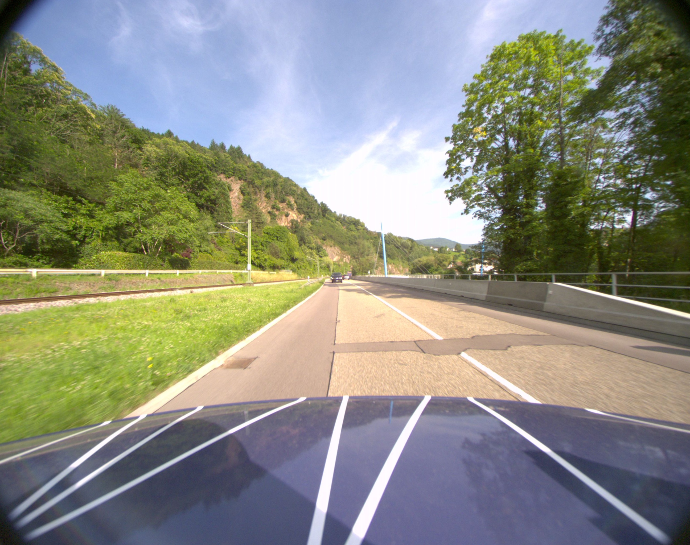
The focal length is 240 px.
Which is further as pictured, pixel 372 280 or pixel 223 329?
pixel 372 280

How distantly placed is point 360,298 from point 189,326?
1037 cm

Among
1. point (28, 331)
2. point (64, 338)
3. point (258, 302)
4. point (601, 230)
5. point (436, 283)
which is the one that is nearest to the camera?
point (64, 338)

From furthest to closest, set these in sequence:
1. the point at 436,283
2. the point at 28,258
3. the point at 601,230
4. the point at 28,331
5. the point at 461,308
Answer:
the point at 28,258, the point at 601,230, the point at 436,283, the point at 461,308, the point at 28,331

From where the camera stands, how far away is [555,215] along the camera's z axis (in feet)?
38.6

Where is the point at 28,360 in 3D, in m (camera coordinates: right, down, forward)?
(-5.65, 1.52, 4.31)

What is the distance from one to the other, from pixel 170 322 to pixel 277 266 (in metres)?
63.7

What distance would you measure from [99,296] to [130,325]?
45.3ft

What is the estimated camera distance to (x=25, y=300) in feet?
41.9

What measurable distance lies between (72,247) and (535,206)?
132 ft

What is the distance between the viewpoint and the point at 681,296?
25.8ft

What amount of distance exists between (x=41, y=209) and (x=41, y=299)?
43.4 feet

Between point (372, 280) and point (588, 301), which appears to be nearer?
point (588, 301)

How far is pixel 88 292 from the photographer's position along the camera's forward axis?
1669 cm

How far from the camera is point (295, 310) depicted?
36.8 feet

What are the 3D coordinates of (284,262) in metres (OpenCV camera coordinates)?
(-18.75, -3.78, 73.66)

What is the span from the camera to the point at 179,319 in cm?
784

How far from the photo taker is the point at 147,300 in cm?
1351

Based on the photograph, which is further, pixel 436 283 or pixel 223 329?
pixel 436 283

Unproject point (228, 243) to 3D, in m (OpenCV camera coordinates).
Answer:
(-27.99, -7.38, 57.39)

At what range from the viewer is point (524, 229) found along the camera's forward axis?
17.2 metres

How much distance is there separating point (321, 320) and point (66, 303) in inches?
512

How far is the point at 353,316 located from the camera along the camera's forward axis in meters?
9.47
